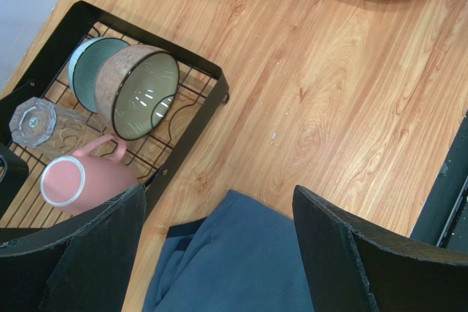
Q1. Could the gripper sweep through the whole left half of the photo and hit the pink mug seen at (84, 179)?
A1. Yes

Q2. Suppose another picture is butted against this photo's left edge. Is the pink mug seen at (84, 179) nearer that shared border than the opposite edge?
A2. Yes

